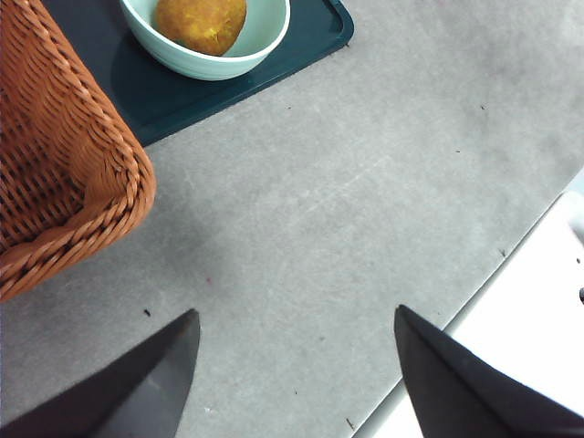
[request] Which direction should the gripper move sideways to give the teal bowl near (265, 29) a wide berth?
[reply] Right
[request] Seen in this image, does the brown wicker basket near (78, 182) lie right or left of the gripper?
[reply] Left
[request] Judging by the image, which way, down or up, should the brown wicker basket near (78, 182) go to reach the teal bowl near (265, 29)?
[reply] Up
